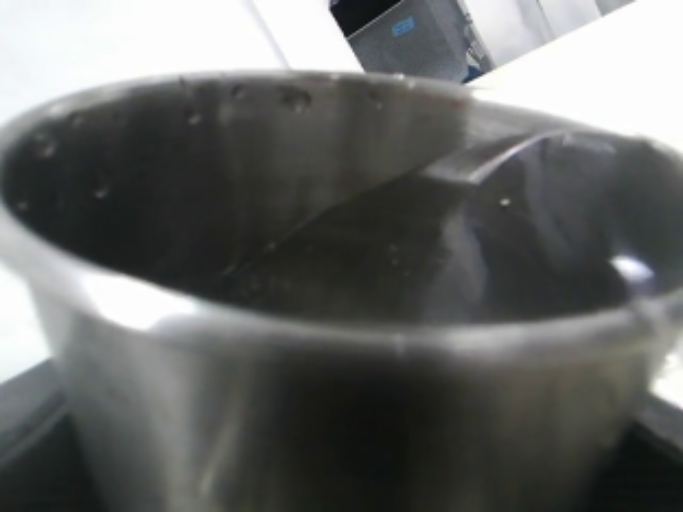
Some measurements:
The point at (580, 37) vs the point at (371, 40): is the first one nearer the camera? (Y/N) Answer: Y
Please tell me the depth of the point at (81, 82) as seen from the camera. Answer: I'd say 48.0 centimetres.
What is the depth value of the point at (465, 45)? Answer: It's 194.1 centimetres away.
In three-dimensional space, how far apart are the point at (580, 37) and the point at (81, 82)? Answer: Just about 64.6 centimetres.
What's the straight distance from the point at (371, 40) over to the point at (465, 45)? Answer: About 43.0 centimetres.
